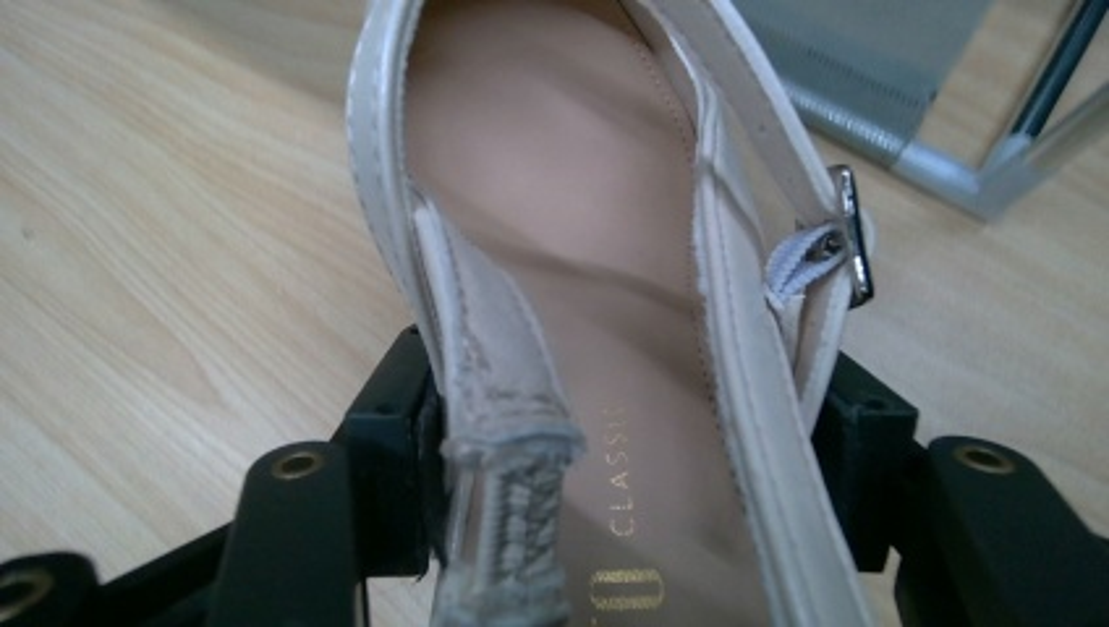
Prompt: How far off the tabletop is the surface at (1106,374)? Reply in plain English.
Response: It's 0.000 meters up.

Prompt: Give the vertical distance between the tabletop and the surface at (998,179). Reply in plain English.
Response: Its height is 0.017 meters.

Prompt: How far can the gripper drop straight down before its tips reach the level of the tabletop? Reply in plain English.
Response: The drop is 0.063 meters.

